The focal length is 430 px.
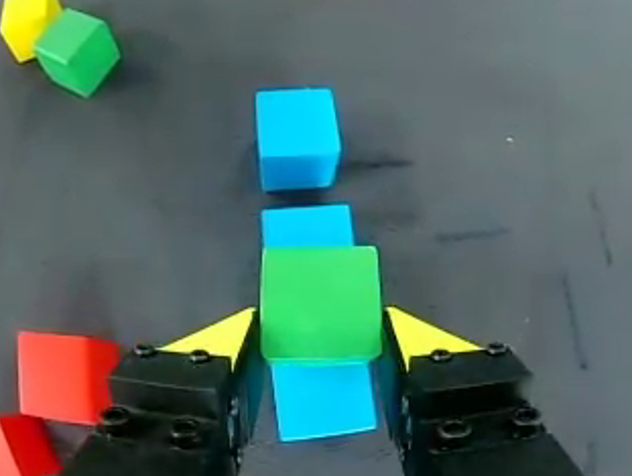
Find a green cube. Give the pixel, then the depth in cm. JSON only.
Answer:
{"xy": [320, 302], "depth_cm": 10.7}

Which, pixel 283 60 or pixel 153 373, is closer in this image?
pixel 153 373

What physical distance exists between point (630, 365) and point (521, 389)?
0.153m

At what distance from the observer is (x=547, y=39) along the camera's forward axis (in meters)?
0.223

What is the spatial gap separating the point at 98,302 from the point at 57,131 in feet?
0.291

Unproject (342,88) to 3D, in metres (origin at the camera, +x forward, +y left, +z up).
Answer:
(0.199, -0.013, 0.072)

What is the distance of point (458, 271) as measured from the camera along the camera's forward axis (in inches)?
6.88

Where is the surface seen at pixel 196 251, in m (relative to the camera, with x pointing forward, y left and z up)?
(0.170, 0.048, -0.006)

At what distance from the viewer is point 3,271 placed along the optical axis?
6.23 inches

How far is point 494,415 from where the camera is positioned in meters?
0.069

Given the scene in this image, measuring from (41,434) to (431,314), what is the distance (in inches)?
6.63

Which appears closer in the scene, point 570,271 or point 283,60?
point 570,271

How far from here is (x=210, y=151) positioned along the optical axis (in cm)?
18.4

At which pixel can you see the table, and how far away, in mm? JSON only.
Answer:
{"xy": [567, 92], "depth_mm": 210}

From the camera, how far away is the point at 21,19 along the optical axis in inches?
6.55

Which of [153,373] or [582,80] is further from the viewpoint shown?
[582,80]

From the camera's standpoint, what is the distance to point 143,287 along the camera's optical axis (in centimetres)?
16.4

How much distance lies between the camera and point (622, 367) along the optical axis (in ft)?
0.535

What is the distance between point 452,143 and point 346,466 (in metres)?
0.150
